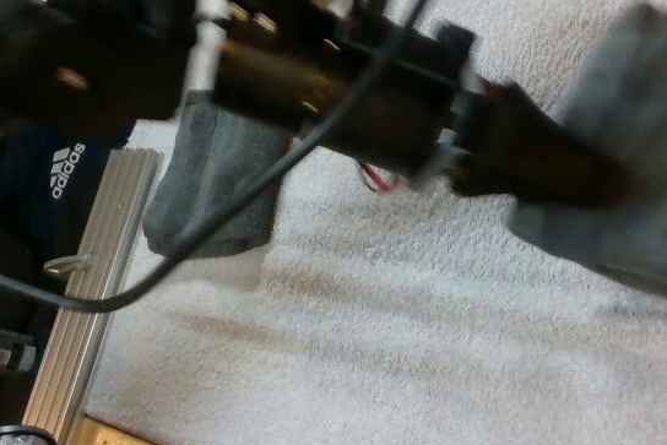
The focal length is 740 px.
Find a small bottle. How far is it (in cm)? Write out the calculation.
Pixel: (16, 347)
Edges: (18, 334), (18, 374)
Size in pixels = 374 − 334 = 40 px
Actual size ≈ 10.3 cm
Depth = focal length × actual size / size in pixels = 740 × 10.3 / 40 = 190.6 cm
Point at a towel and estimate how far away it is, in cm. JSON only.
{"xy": [433, 379], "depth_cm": 47.3}
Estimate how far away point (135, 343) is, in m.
0.720
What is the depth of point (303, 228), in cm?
59.6
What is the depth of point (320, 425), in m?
0.530
